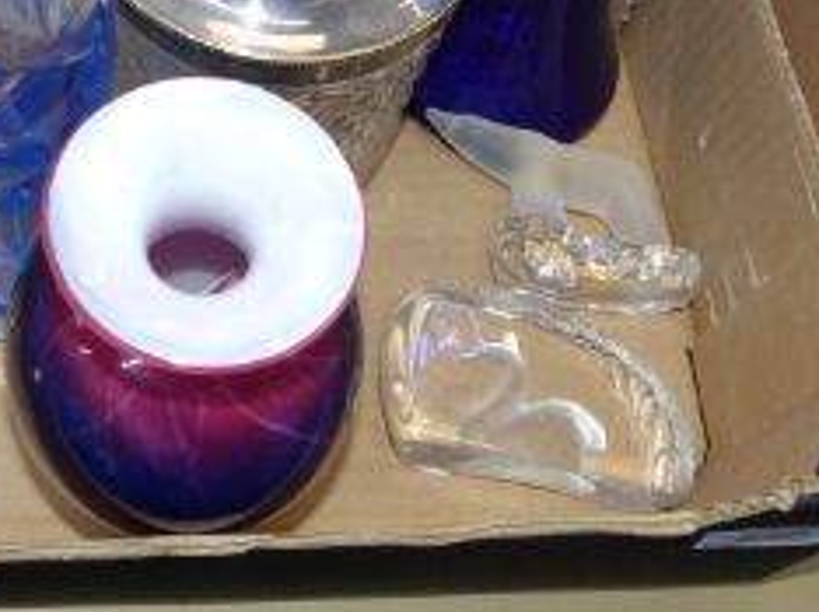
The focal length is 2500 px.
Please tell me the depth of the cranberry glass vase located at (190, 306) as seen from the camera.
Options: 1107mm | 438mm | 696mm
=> 696mm
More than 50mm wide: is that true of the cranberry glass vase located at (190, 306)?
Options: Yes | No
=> Yes
